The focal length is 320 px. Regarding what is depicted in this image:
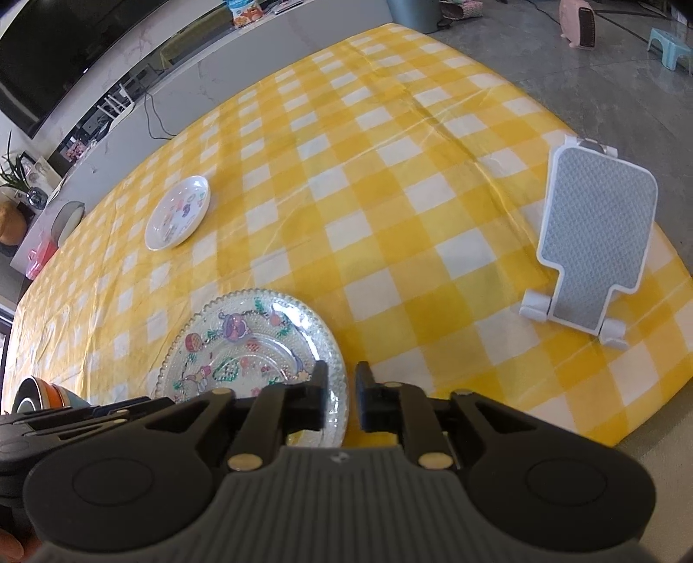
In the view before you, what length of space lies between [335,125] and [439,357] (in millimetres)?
240

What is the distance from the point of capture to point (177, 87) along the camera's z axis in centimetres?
119.5

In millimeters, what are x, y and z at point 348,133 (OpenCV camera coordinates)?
(6, -147, 276)

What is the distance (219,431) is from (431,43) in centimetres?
45.1

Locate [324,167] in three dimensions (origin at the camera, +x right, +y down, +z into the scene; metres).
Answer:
(-0.015, -0.107, 0.265)

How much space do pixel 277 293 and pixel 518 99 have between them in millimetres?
269

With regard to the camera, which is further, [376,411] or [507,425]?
[376,411]

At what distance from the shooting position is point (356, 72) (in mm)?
329

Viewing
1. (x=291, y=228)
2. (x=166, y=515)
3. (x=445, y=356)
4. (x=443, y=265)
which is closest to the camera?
(x=166, y=515)

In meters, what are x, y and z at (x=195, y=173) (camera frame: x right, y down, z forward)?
(-0.179, -0.146, 0.353)

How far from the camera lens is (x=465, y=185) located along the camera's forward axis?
0.207m

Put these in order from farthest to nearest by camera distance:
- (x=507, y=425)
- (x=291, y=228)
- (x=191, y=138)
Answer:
(x=191, y=138)
(x=291, y=228)
(x=507, y=425)

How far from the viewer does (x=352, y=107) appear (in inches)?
11.59

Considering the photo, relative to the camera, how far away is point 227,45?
1.111 metres

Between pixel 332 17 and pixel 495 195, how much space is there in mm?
1530

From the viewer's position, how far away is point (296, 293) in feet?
0.718

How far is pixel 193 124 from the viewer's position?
439mm

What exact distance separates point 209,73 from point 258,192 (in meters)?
1.433

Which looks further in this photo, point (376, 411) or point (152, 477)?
point (376, 411)

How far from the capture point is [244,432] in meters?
0.067

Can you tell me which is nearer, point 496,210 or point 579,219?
point 579,219

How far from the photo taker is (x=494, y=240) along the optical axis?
0.600 feet

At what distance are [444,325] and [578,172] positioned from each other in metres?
0.112
